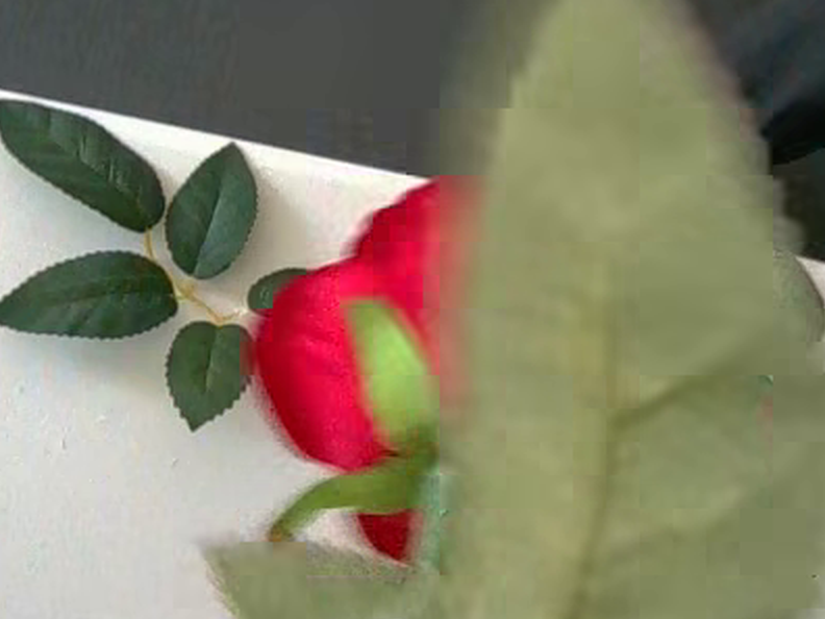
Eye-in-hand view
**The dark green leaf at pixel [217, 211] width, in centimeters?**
Something like 3.2 cm.

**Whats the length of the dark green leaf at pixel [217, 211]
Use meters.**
Approximately 0.047 m.

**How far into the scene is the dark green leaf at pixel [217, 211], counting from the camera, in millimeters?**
The depth is 313 mm.

